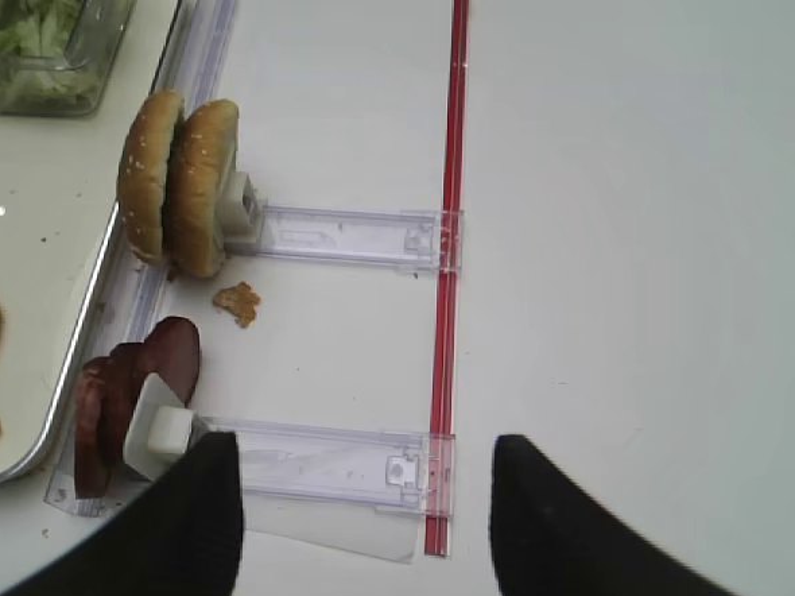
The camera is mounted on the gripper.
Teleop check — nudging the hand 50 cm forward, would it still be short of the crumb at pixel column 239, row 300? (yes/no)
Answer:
No.
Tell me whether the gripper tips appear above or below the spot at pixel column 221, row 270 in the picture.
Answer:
Below.
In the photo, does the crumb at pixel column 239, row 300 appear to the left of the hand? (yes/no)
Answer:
Yes.
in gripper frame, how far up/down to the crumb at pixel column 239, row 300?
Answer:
Down: 5.7 cm.
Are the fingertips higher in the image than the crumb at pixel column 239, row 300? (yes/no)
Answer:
No.
